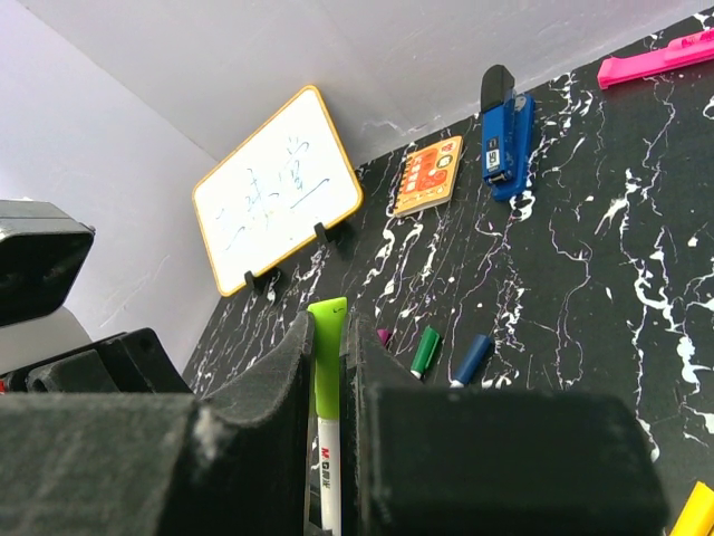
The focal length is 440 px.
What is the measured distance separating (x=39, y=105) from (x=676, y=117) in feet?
2.669

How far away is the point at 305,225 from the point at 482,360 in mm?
349

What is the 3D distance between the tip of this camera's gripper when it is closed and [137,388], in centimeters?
8.6

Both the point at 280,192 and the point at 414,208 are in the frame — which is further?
the point at 280,192

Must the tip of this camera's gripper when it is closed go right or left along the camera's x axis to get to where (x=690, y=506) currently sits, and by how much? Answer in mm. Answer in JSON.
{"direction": "right", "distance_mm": 168}

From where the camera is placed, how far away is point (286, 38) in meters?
0.587

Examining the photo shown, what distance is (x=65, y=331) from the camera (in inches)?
6.99

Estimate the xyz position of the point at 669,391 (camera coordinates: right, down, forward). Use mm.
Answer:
(178, 68, 247)

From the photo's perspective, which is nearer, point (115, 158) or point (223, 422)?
point (223, 422)

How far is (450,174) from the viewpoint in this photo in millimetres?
500

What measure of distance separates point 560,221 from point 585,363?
0.132m

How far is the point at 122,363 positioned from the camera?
17.1 centimetres

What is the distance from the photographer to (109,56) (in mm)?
710

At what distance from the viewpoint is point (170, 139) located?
0.794m

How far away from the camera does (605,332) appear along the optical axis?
291 mm

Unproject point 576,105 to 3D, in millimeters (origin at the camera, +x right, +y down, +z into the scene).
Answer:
(219, -167, 435)

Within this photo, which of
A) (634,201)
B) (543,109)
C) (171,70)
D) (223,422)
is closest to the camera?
(223,422)

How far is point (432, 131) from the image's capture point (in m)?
0.614

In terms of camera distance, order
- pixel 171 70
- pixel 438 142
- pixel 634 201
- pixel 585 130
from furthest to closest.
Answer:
pixel 171 70 → pixel 438 142 → pixel 585 130 → pixel 634 201

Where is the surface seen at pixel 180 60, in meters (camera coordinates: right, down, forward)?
(-0.277, -0.329, 0.677)

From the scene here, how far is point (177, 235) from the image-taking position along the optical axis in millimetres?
780

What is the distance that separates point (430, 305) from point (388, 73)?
1.104 feet

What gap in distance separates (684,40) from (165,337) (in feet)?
2.526

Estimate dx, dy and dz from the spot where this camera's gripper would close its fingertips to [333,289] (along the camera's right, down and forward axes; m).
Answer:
(-0.023, 0.005, 0.401)

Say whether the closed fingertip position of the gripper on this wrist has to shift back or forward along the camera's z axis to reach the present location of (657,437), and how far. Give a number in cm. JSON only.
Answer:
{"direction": "forward", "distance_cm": 9.0}

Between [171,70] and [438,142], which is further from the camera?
[171,70]

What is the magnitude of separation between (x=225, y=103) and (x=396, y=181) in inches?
13.28
